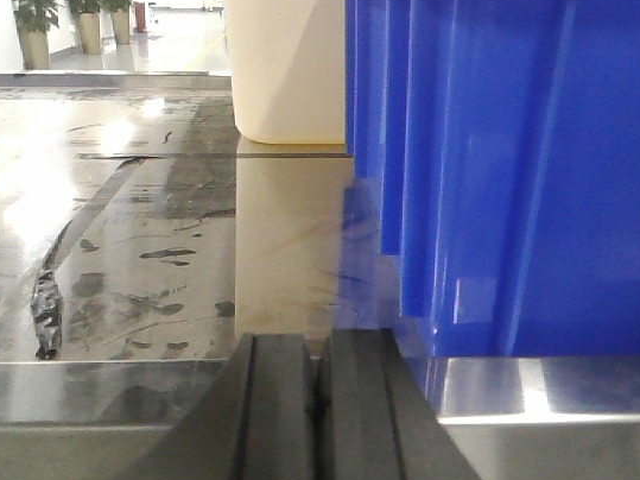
Q: Check whether the point at (401,140) lies at a greater depth than the point at (502,321).
A: yes
Q: the depth at the point at (27,176)?
A: 498 mm
Q: Less than 250 mm from the camera: is that where the point at (259,7) is?
A: no
Q: Let me know the depth of the point at (221,420).
A: 85 mm
Q: Please tell me the depth of the point at (176,125) as seen from the camera.
A: 660 mm
Q: If I'm looking through this camera, how far away is the point at (448,406)?
A: 212 mm
